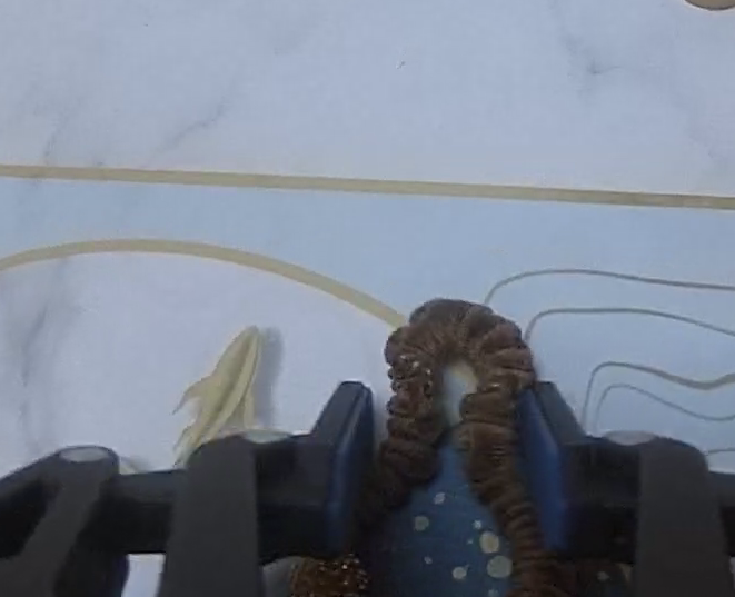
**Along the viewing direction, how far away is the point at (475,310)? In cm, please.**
17.7 cm

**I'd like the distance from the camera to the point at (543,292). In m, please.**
0.187 m

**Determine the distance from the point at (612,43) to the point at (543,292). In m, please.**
0.081 m

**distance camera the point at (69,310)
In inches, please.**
7.8 in

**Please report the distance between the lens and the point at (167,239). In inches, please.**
8.0 in

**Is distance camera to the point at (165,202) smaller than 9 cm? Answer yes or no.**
no

